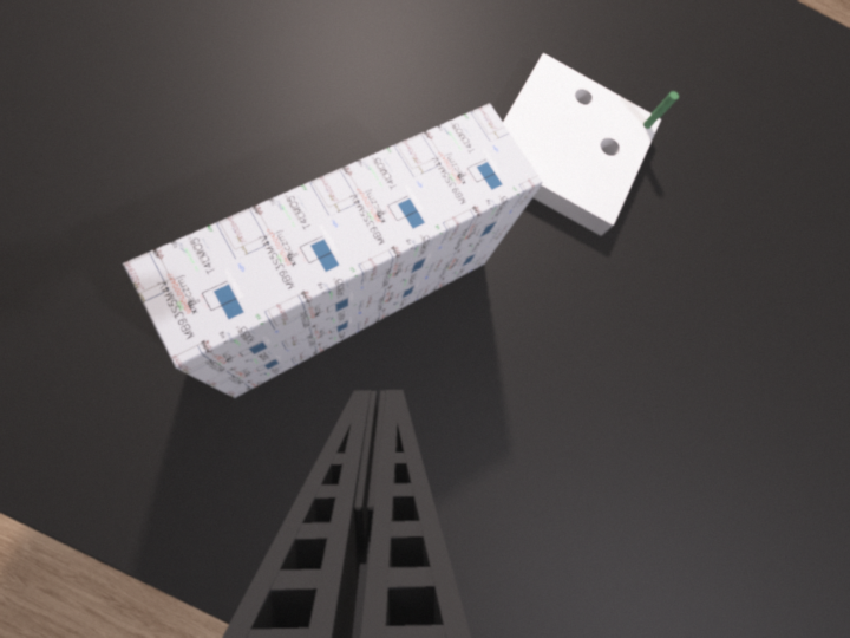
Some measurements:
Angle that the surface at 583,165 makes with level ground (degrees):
0
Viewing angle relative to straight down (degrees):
17
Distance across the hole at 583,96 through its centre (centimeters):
1.9
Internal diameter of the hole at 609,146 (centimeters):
2.0
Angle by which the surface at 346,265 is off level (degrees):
0
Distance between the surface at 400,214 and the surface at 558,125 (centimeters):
25.4
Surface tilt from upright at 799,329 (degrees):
90
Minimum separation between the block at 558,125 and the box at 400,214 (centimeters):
5.2
